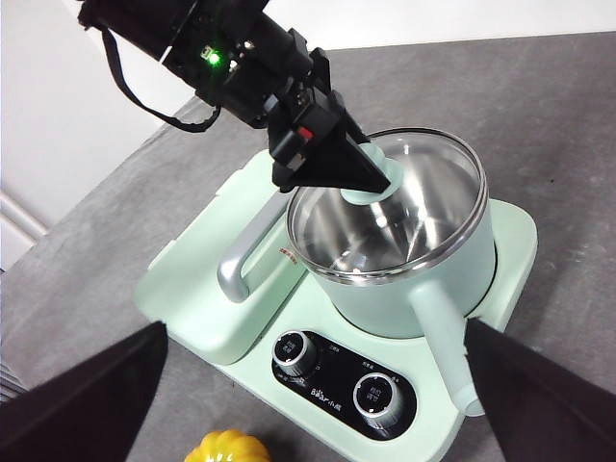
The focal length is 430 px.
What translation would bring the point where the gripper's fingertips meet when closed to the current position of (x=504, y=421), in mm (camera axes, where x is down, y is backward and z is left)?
(15, 22, -43)

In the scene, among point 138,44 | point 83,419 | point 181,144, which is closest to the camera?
point 83,419

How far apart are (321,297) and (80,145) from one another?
1.273 meters

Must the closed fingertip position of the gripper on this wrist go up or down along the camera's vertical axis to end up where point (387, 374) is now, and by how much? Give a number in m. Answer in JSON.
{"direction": "down", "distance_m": 0.083}

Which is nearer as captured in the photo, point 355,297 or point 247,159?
point 355,297

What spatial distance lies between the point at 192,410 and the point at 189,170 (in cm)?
46.7

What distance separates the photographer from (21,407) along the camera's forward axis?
3.06 inches

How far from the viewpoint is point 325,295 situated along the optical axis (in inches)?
16.28

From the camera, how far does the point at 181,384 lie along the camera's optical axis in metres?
0.478

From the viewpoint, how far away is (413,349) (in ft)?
1.130

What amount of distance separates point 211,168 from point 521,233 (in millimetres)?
549

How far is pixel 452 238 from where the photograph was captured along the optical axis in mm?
287

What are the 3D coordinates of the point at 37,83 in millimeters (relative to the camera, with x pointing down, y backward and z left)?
(-421, -1250, 801)

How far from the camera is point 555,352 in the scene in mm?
357

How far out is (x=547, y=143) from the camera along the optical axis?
512 mm

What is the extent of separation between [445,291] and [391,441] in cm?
11.3

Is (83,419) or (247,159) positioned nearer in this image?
(83,419)

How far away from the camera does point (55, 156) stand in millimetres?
1350

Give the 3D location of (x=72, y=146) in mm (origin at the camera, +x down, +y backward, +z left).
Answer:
(-260, -1371, 763)

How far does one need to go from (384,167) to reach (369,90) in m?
0.475

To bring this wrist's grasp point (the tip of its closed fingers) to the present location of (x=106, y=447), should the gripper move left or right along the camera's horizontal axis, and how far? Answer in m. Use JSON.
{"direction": "left", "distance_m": 0.046}

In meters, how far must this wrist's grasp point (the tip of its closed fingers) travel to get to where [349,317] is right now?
0.251

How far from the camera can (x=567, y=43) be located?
2.047 feet

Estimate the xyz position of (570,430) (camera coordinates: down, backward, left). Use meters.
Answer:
(0.036, -0.078, -0.046)

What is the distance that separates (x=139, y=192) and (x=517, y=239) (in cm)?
67.1

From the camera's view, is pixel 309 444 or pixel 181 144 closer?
pixel 309 444

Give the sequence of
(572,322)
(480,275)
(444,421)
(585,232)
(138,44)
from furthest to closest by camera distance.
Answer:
(585,232) > (572,322) > (480,275) > (444,421) > (138,44)
